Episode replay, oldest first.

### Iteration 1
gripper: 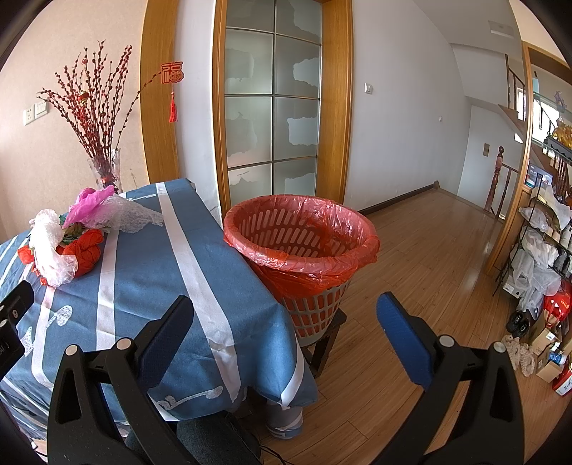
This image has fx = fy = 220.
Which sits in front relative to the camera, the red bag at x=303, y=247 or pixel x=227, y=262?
pixel x=227, y=262

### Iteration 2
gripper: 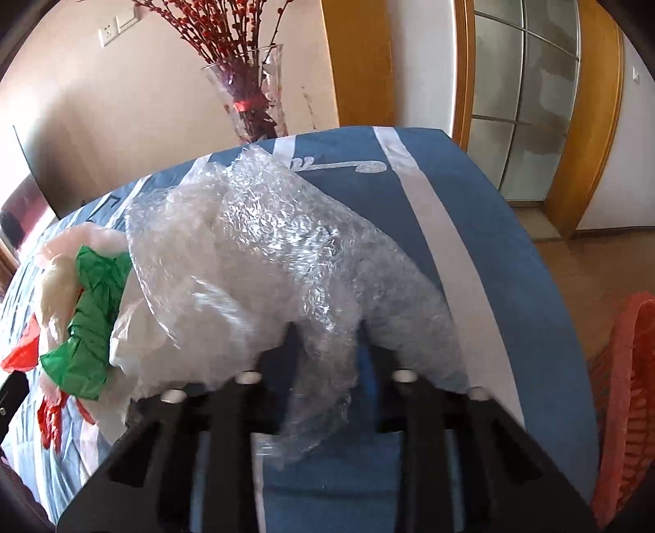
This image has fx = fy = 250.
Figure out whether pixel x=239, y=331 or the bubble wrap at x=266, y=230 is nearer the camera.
pixel x=239, y=331
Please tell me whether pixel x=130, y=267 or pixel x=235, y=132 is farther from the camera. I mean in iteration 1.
pixel x=235, y=132
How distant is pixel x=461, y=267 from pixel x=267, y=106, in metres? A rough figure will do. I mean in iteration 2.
roughly 0.38 meters
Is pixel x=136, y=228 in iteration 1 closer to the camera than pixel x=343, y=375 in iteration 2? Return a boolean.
false
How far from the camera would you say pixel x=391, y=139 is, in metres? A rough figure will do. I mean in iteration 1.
roughly 1.88 meters
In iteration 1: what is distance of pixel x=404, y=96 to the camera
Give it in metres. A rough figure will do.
roughly 1.73 meters
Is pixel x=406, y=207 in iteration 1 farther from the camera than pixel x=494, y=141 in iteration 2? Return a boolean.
true
